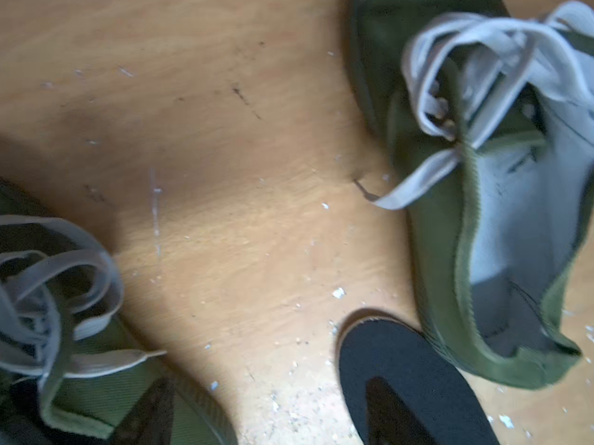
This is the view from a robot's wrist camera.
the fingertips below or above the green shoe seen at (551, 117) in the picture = Below.
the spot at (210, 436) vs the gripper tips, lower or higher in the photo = Lower.
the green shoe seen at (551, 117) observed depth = 0.16 meters.
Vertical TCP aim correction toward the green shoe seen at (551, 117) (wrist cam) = Up.
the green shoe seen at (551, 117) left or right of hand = Right.
